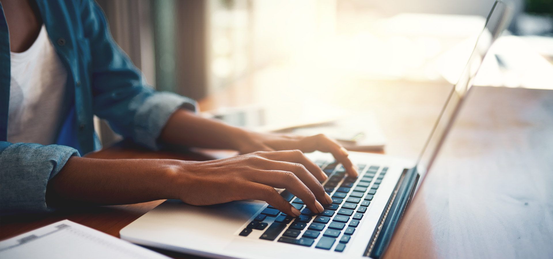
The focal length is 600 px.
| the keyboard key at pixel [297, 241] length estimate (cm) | 4.1 |
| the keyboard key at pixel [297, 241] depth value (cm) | 68.4 |
